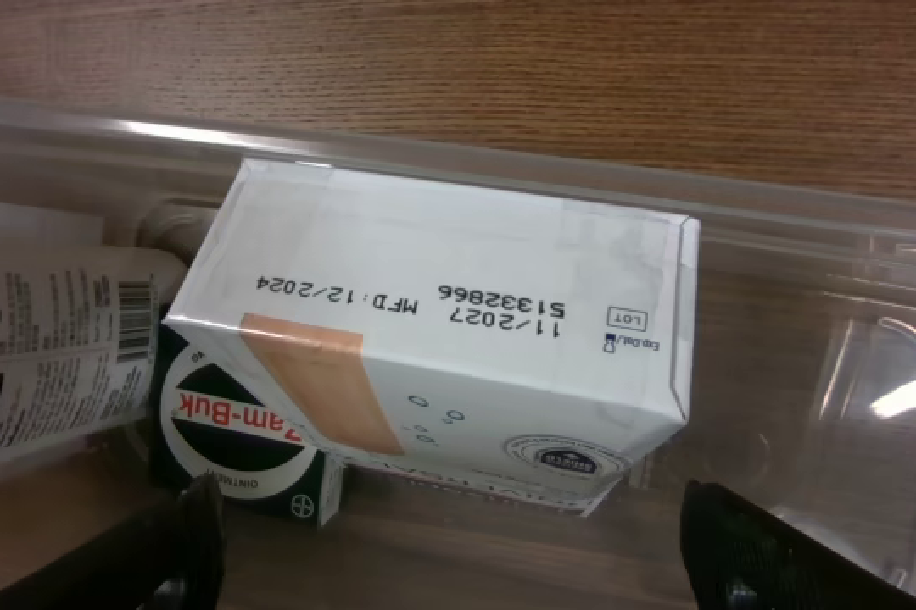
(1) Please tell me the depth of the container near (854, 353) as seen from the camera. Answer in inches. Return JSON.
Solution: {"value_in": 6.8}
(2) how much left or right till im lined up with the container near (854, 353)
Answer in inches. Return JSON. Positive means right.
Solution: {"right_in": 4.8}
